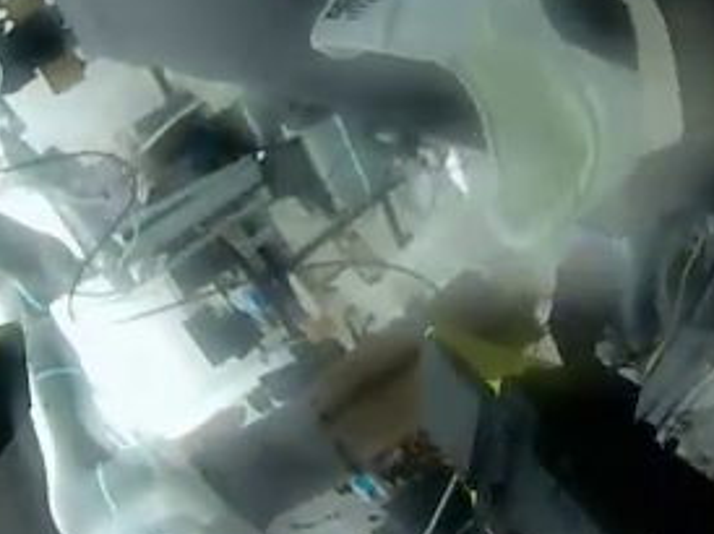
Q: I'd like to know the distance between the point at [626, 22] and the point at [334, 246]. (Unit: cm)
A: 334.0
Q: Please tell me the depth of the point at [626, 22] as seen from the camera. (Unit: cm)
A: 20.8
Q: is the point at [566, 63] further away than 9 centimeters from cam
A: Yep
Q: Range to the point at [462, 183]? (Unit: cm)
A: 196.8
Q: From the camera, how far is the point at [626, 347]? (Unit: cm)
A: 118.8
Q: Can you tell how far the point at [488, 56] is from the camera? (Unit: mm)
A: 201
